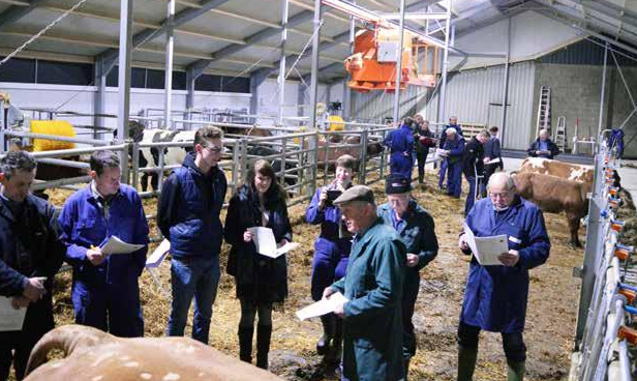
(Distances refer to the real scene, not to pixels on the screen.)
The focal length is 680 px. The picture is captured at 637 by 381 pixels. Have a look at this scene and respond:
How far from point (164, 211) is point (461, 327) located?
83.3 inches

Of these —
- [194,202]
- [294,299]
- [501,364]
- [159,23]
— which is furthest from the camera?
[159,23]

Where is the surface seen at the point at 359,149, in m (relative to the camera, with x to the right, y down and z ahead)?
(0.89, -0.89, 14.77)

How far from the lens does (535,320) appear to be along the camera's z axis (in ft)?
21.1

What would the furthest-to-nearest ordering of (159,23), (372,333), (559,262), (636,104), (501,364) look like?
(636,104) → (159,23) → (559,262) → (501,364) → (372,333)

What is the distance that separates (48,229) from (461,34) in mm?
31252

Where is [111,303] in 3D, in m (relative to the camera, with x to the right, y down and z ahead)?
(-1.17, 0.64, 3.90)

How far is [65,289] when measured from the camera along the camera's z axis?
579cm

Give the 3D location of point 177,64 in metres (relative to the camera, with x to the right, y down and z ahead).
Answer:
(-4.95, -4.41, 23.93)

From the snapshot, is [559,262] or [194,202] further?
[559,262]

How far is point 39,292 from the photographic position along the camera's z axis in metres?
3.42

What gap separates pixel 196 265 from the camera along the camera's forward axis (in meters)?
4.41

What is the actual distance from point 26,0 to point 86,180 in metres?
10.8

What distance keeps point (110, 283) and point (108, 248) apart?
0.88 ft

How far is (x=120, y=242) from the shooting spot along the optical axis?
372 centimetres

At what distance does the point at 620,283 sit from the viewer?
3343 millimetres

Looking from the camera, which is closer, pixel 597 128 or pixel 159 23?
pixel 159 23

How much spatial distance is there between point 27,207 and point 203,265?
1.27 meters

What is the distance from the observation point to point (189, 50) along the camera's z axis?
22.8m

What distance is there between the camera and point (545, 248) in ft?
14.0

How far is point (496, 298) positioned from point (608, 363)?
1.56 m

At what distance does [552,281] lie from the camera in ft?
26.0
